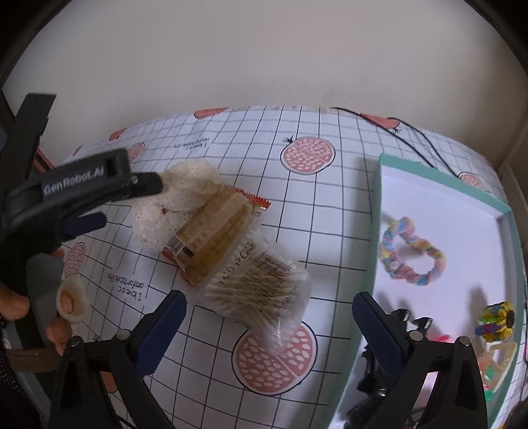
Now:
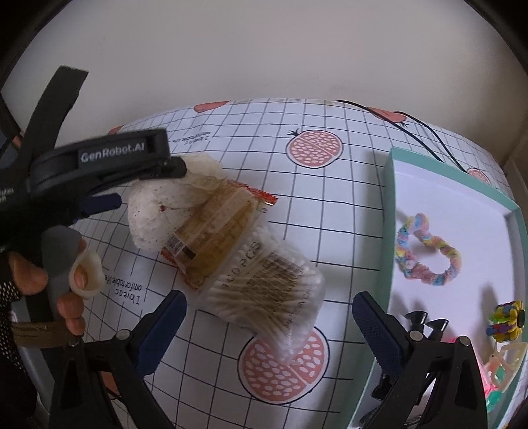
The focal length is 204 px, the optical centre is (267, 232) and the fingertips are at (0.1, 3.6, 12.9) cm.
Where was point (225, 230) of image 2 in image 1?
[222, 232]
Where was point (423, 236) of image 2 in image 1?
[409, 238]
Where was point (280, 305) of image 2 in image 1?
[270, 300]
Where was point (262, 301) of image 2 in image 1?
[254, 296]
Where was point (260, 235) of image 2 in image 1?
[253, 236]
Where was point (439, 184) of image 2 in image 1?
[428, 189]
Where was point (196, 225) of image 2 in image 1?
[195, 227]
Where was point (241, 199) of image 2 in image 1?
[237, 204]
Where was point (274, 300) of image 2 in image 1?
[264, 295]
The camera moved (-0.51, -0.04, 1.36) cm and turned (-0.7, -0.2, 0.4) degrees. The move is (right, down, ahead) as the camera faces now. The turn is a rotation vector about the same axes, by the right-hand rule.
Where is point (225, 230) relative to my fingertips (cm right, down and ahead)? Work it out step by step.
In image 1: (222, 232)
Lens distortion: small
Without the rotation = (222, 232) rotated by (0.7, 0.2, -0.4) degrees = (223, 230)
Parallax in x = 223 − 225 = -2 px, too small to triangulate
Depth ≈ 15.4 cm
Right of the camera = (x − centre x) × depth ÷ focal length = (225 − 267) × 15.4 ÷ 204 = -3.2 cm
Down from the camera = (y − centre y) × depth ÷ focal length = (230 − 232) × 15.4 ÷ 204 = -0.2 cm
From the fingertips = (right, down, depth) − fingertips = (-3.2, -0.2, 15.4) − (0.1, 3.6, 12.9) = (-3.3, -3.8, 2.5) cm
Between the fingers? no
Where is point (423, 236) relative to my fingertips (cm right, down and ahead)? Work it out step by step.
In image 1: (409, 238)
Lens distortion: too large to triangulate
Depth ≈ 13.7 cm
Right of the camera ≈ 13.4 cm
Down from the camera ≈ 0.3 cm
From the fingertips = (right, down, depth) − fingertips = (13.4, 0.3, 13.7) − (0.1, 3.6, 12.9) = (13.3, -3.3, 0.8) cm
Between the fingers? no
